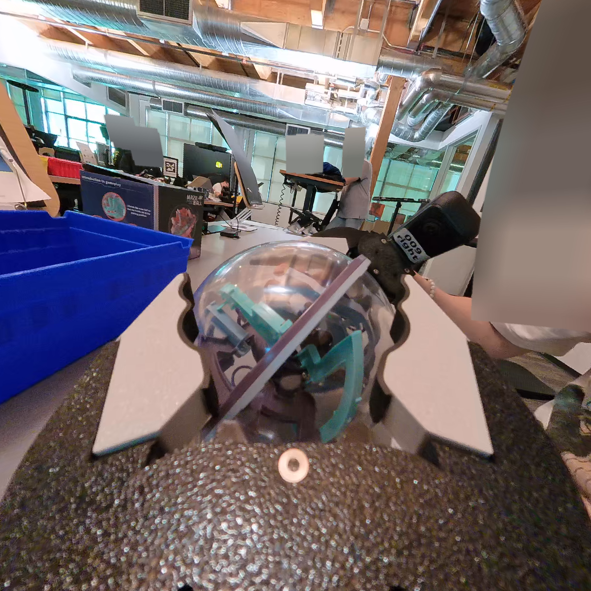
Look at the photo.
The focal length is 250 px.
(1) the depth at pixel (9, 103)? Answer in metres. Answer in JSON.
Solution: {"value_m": 0.367}
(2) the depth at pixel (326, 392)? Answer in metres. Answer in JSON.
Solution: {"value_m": 0.136}
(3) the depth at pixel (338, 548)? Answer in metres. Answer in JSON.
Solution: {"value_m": 0.040}
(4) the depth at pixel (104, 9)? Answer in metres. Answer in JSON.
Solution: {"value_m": 3.026}
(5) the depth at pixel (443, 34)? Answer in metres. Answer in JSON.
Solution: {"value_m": 3.161}
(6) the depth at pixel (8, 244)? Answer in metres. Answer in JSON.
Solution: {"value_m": 0.321}
